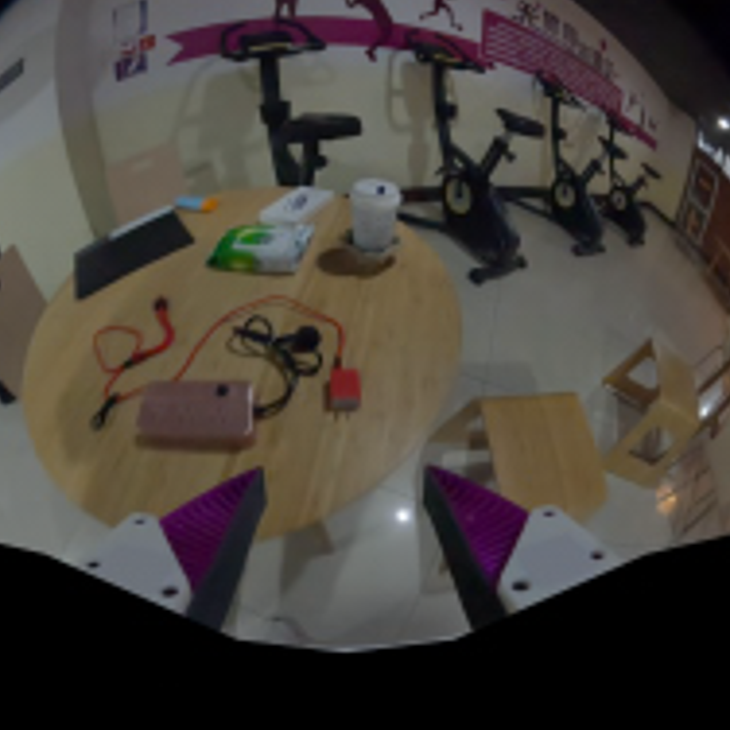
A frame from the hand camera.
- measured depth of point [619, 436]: 1.33 m
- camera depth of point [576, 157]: 2.66 m
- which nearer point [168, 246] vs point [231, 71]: Point [168, 246]
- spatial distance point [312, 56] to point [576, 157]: 3.02 m
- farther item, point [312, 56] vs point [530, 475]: Point [312, 56]
